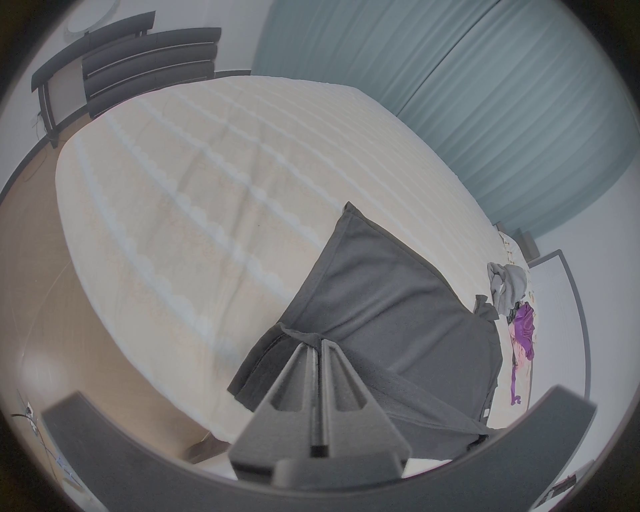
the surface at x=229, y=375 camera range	122 mm
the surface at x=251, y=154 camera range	230 mm
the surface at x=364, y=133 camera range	442 mm
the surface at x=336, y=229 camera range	233 mm
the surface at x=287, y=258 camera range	191 mm
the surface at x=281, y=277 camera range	180 mm
